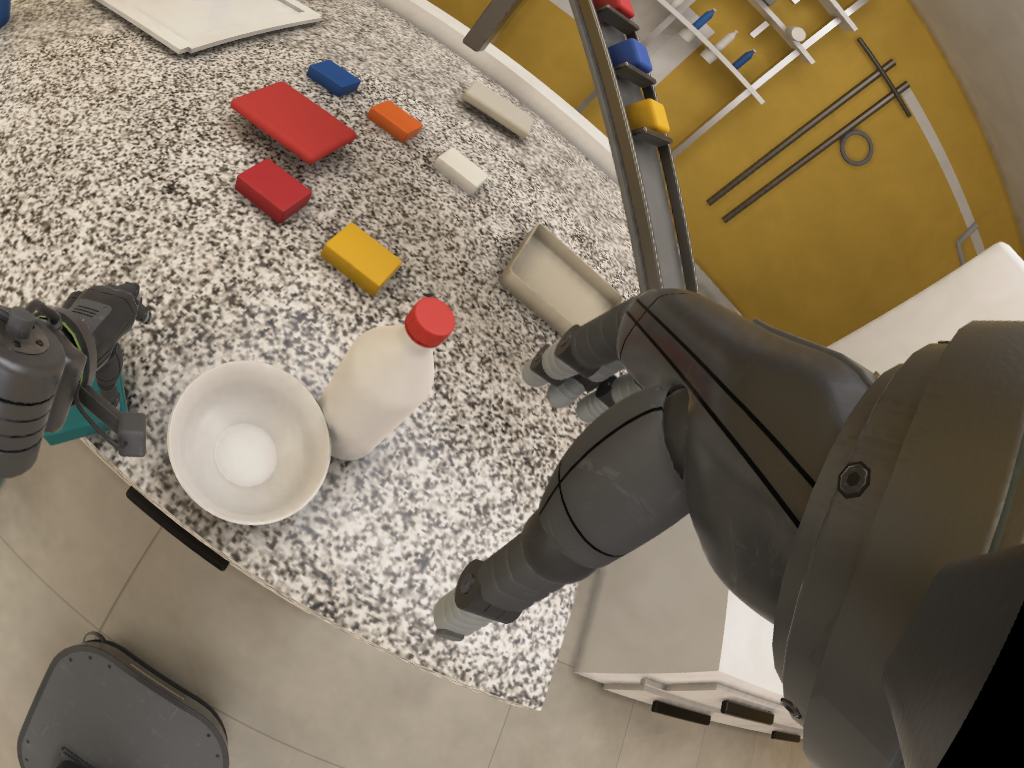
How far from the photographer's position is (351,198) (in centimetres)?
60.8

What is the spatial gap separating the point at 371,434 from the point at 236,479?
0.14 meters

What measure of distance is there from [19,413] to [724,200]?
12.946 ft

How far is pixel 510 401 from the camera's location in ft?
2.03

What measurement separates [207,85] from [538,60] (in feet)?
10.37

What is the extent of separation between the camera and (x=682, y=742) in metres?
1.56

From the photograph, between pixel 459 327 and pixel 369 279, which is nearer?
pixel 369 279

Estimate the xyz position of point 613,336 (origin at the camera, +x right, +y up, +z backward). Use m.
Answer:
(0.028, 0.013, -0.126)

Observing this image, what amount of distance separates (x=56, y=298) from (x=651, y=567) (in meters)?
1.74

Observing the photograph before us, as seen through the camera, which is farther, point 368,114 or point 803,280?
point 803,280

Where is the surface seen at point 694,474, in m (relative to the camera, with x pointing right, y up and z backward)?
(0.028, -0.014, -0.066)

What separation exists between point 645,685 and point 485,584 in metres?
1.66

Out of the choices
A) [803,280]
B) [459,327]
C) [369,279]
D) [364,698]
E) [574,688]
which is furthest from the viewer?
[803,280]

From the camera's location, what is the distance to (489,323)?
66.2 centimetres

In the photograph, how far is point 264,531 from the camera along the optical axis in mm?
369

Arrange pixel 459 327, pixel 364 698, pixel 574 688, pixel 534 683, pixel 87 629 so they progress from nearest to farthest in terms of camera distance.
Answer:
pixel 534 683
pixel 459 327
pixel 87 629
pixel 364 698
pixel 574 688

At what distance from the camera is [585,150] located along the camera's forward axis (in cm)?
118.2

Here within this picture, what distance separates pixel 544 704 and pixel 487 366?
1355mm

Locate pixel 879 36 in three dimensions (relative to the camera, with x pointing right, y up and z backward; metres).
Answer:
(2.580, 2.440, -1.811)

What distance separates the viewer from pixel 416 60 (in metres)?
0.92

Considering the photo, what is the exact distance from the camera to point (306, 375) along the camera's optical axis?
462mm

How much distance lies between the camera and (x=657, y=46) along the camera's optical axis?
8.382ft

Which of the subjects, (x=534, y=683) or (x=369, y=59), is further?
(x=369, y=59)
